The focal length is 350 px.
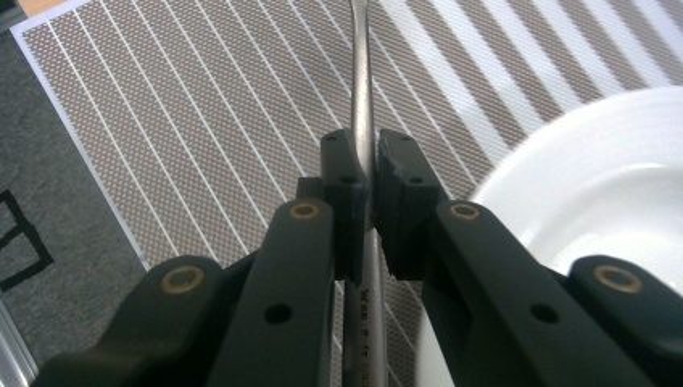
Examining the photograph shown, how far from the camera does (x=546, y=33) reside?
0.173 m

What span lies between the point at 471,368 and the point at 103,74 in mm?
183

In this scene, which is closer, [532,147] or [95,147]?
[532,147]

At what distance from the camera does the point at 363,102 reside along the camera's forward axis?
0.120m

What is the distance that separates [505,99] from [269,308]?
15.6 centimetres

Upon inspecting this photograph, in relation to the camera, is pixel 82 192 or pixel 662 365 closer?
pixel 662 365

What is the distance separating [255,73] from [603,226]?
16.4 centimetres

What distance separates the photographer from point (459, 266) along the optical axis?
0.067 m

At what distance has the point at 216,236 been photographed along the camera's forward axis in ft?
0.487

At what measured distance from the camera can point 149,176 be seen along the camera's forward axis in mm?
151

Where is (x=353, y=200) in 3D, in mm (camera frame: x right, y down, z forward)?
(3, 2, 84)

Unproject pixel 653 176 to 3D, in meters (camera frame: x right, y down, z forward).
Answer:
(0.122, -0.007, 0.136)

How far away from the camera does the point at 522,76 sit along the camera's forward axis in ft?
0.552

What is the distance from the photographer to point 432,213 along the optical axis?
0.083m

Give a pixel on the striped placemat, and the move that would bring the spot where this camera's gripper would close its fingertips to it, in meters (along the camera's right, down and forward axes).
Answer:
(200,104), offset (-0.068, -0.036, 0.050)

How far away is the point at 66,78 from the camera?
0.156 metres

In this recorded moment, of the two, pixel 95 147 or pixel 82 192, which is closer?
pixel 95 147

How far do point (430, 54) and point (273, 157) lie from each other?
3.55 inches

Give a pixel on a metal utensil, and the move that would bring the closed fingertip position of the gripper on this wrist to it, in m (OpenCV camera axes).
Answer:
(360, 73), offset (0.002, -0.039, 0.018)
